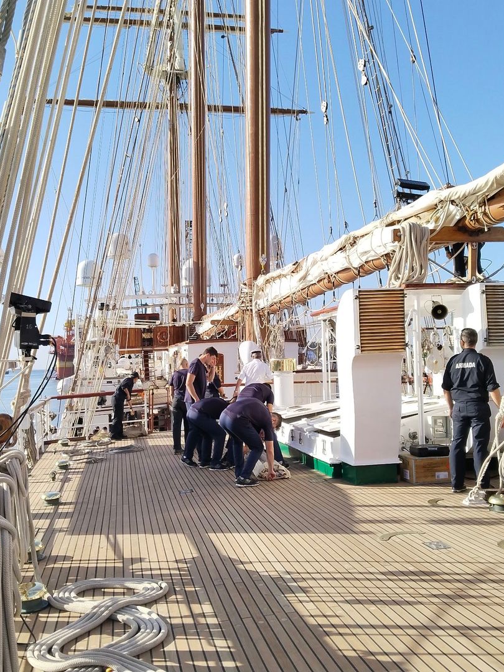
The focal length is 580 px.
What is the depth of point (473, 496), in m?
4.78
